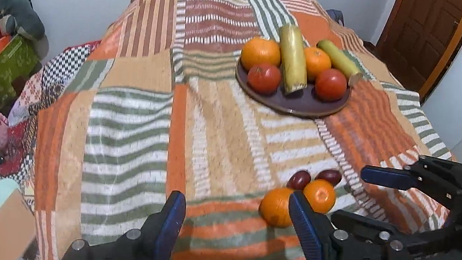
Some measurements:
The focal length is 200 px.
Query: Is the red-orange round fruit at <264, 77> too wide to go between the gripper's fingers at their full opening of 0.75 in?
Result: Yes
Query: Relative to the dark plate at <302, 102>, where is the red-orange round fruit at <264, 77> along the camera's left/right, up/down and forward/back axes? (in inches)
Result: Left 2.4 in, up 1.1 in, back 0.9 in
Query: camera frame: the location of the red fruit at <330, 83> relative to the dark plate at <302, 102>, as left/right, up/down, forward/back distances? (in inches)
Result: Right 1.4 in, up 1.0 in, back 1.0 in
